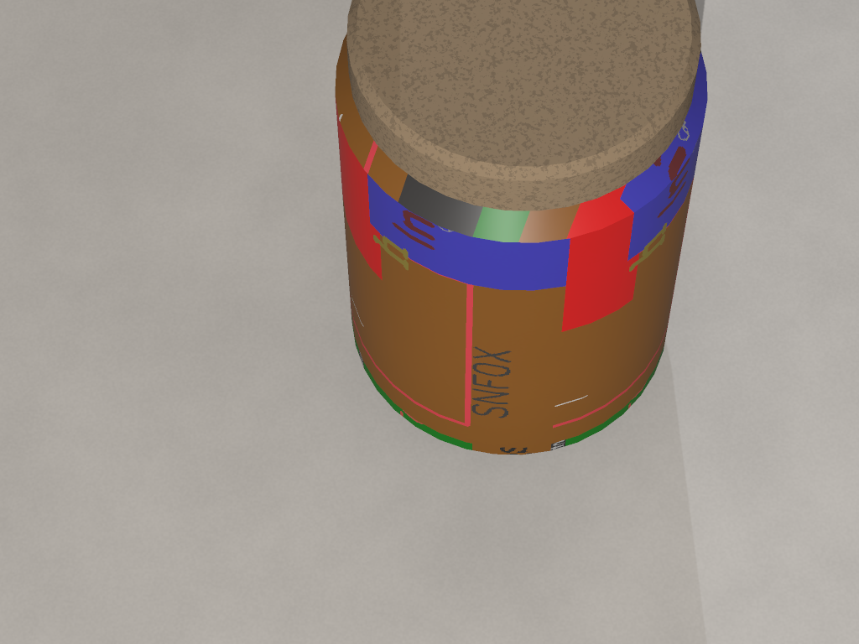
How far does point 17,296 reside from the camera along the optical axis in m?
0.571

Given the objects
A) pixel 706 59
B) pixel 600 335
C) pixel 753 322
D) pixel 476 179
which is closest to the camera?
pixel 476 179

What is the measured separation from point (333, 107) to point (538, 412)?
0.380 feet

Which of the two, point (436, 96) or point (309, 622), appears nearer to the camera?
point (436, 96)

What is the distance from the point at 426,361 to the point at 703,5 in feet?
0.502

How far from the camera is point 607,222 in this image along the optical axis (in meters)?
0.459

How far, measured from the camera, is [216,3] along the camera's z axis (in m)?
0.613

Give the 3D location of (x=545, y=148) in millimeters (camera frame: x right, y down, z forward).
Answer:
(22, -33, 444)

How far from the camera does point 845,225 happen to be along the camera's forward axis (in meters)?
0.579

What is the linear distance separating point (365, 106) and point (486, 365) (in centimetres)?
7.6

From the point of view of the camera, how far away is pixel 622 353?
51.7cm

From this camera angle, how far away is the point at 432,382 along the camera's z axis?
1.710 feet

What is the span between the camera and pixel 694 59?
455mm

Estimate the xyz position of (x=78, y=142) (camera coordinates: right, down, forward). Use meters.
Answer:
(-0.090, -0.046, 0.593)

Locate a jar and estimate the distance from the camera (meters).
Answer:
(516, 206), 0.452 meters

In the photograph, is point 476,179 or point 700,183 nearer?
point 476,179

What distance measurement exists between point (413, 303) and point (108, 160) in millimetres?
129

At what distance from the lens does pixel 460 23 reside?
0.458 meters
